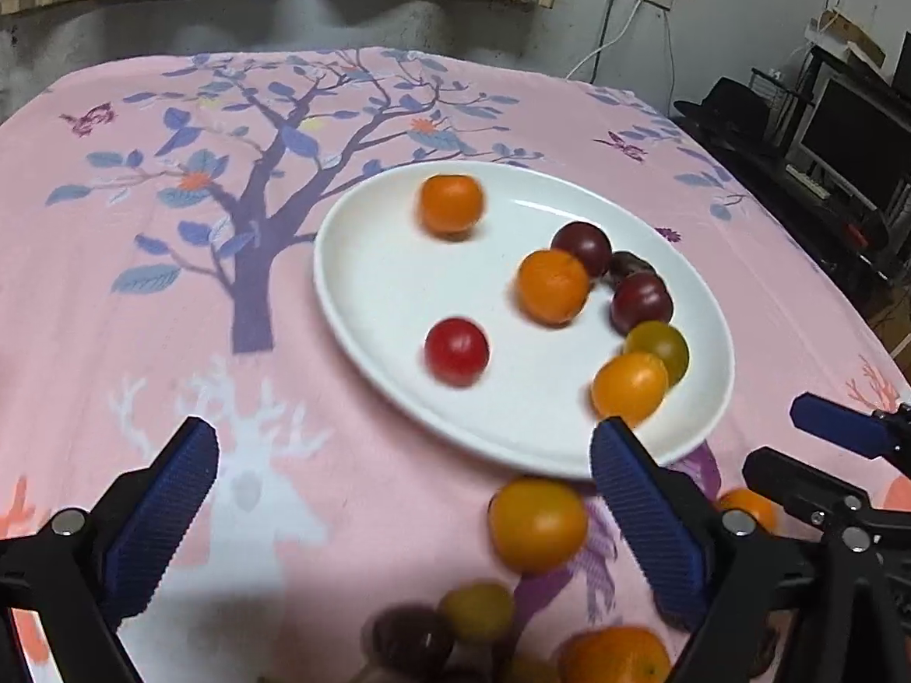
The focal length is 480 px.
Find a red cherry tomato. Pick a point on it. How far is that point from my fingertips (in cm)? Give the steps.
Where the fingertips would meet: at (402, 417), depth ≈ 13.1 cm
Red cherry tomato: at (455, 351), depth ≈ 21.7 cm
Ahead = object depth - fingertip depth = 21.7 - 13.1 = 8.6 cm
Right of the fingertips ≈ 2.4 cm
Down from the fingertips ≈ -0.8 cm
Distance = √(ahead² + right² + down²) = √(8.6² + 2.4² + (-0.8)²) = 9.0 cm
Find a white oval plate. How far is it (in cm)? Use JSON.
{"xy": [385, 281], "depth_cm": 27.7}
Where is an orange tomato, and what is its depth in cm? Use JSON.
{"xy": [554, 284], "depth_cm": 25.4}
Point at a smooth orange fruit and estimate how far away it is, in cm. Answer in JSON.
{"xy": [536, 520], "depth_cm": 15.9}
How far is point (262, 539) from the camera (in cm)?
16.6
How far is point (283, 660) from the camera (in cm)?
13.1
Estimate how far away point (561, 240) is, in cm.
29.3
